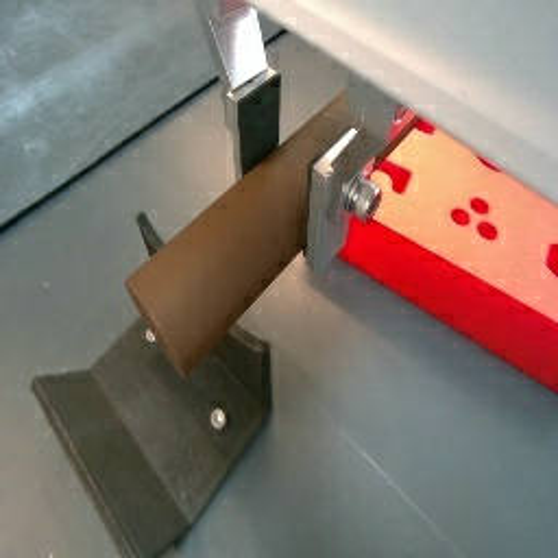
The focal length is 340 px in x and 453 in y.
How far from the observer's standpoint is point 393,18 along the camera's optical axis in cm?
6.6

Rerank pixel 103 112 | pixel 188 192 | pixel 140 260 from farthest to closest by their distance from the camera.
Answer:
pixel 103 112 > pixel 188 192 > pixel 140 260

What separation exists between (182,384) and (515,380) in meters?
0.248

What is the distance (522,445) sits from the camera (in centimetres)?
23.1

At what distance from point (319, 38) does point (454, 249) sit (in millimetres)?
207

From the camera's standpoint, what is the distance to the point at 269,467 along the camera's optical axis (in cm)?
22.9

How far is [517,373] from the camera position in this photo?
0.255 m

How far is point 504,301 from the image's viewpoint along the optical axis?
9.14 inches

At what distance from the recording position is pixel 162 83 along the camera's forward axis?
1.338 ft

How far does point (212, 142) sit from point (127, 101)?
104 millimetres

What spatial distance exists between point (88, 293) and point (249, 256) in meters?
0.226

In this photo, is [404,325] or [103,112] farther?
[103,112]

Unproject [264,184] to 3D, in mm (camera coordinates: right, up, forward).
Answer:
(-3, 29, 141)

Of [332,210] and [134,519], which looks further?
[134,519]

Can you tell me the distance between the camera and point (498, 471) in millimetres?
223

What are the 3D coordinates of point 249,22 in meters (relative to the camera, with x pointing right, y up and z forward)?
(-0.009, 0.077, 0.136)

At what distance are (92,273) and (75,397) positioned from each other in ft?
0.348

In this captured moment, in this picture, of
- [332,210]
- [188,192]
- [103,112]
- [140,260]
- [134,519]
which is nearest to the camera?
[332,210]

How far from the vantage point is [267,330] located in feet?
0.909

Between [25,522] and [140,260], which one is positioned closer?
[25,522]

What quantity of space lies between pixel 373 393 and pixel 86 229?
28.8cm

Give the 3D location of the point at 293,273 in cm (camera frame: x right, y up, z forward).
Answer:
(1.8, 0.3, 30.2)

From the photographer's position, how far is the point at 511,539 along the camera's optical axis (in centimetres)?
20.6
